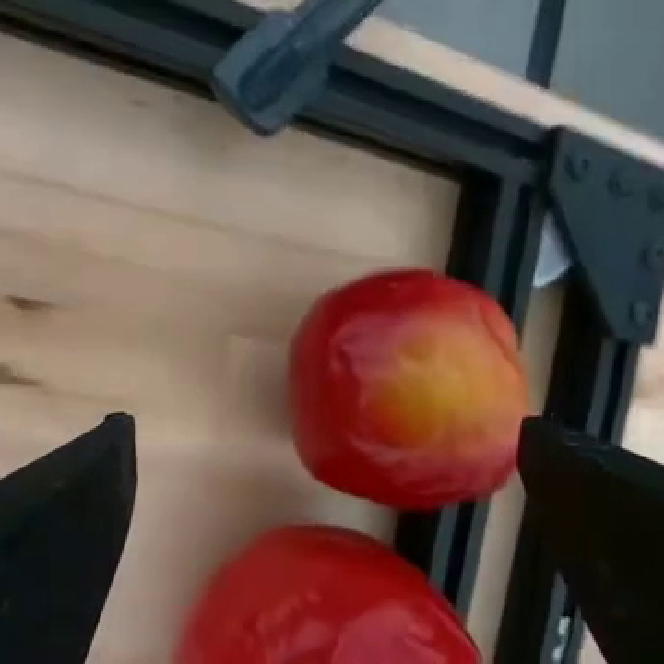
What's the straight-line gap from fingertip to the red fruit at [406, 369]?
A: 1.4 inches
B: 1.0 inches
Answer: A: 1.4 inches
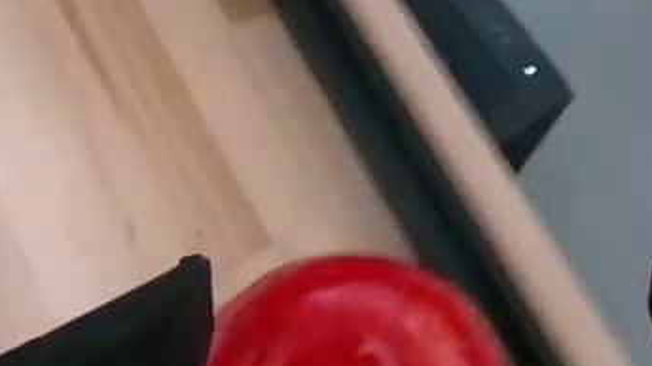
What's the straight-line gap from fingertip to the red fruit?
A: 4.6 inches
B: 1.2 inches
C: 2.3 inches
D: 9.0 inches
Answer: B: 1.2 inches
